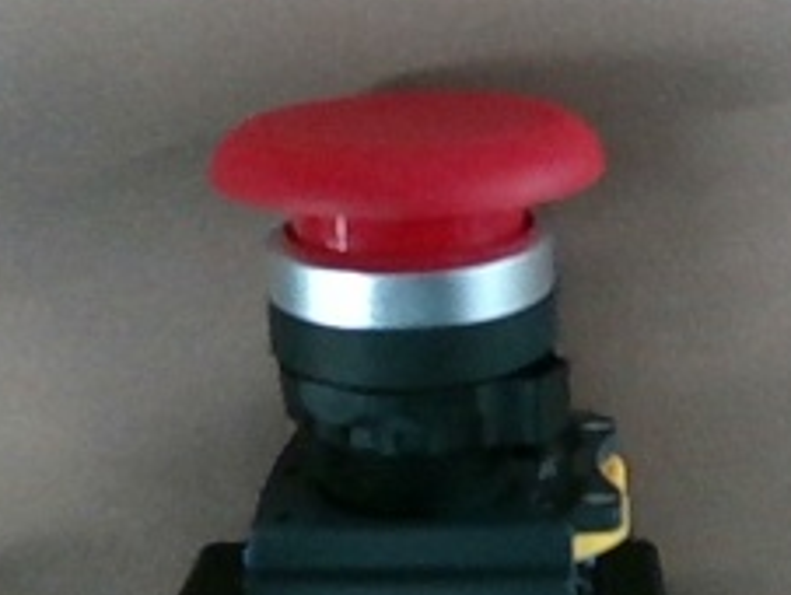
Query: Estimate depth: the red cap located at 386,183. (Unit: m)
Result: 0.133
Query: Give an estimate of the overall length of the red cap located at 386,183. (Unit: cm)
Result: 3.9
